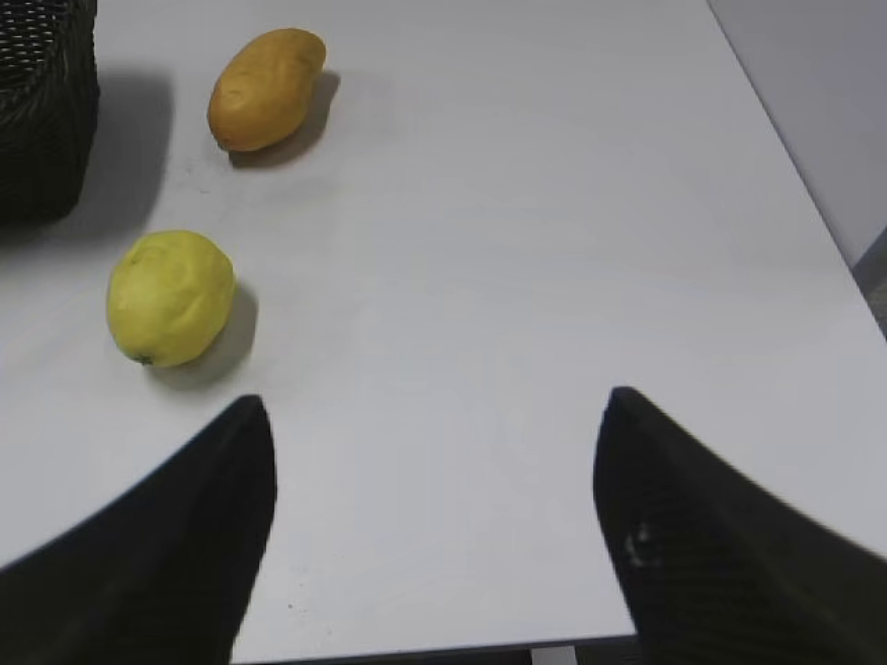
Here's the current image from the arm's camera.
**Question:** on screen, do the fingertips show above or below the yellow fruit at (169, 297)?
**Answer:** below

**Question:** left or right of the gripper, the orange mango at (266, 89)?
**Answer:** left

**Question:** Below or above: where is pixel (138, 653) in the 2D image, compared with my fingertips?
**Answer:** below

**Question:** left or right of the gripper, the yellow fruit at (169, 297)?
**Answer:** left

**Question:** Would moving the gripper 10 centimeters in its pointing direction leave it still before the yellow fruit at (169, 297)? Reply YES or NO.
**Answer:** YES

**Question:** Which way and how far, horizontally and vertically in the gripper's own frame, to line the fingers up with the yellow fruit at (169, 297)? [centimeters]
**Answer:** 12.9 centimeters to the left, then 6.2 centimeters down

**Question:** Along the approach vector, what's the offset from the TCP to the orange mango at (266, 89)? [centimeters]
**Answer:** 36.0 centimeters

